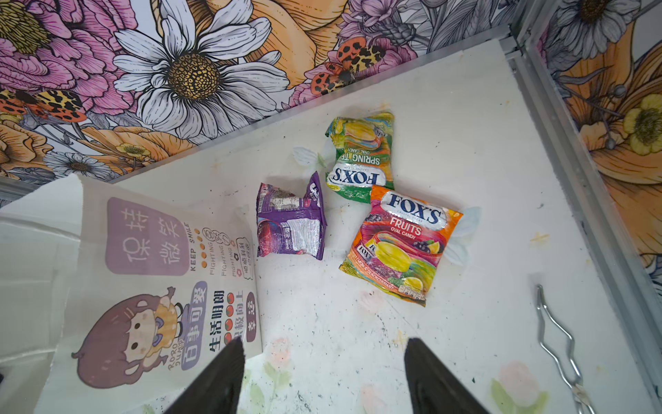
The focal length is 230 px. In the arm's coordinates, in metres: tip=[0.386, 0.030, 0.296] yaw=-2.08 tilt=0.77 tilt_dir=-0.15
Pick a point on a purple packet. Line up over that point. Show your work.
Purple packet: pixel (290, 217)
Spot straight below the gripper: (382, 300)
Error right in the image: about -0.136 m
Error up in the image: about 0.122 m
Image right, in the arm's axes = (cos(yaw), sin(yaw)) = (cos(-2.08), sin(-2.08)) = (-0.487, -0.873)
Image up, in the arm's axes = (-sin(yaw), cos(yaw)) = (0.873, -0.487)
Move = error right * image right + error up * image up = -0.136 * (-0.487, -0.873) + 0.122 * (0.873, -0.487) = (0.173, 0.059) m
Goal = tip + move = (0.386, 0.030) + (0.173, 0.059) = (0.559, 0.089) m
Distance to move = sqrt(0.173^2 + 0.059^2) = 0.183 m
Lined up already (within 0.02 m)? 0.183 >= 0.02, so no
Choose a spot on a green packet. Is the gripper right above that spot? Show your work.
Green packet: pixel (362, 138)
Spot straight below the gripper: (382, 300)
Error right in the image: about -0.011 m
Error up in the image: about 0.231 m
Image right, in the arm's axes = (cos(yaw), sin(yaw)) = (cos(-2.08), sin(-2.08)) = (-0.487, -0.873)
Image up, in the arm's axes = (-sin(yaw), cos(yaw)) = (0.873, -0.487)
Move = error right * image right + error up * image up = -0.011 * (-0.487, -0.873) + 0.231 * (0.873, -0.487) = (0.207, -0.103) m
Goal = tip + move = (0.386, 0.030) + (0.207, -0.103) = (0.593, -0.073) m
Distance to move = sqrt(0.207^2 + (-0.103)^2) = 0.231 m
Lined up (within 0.02 m)? 0.231 >= 0.02, so no
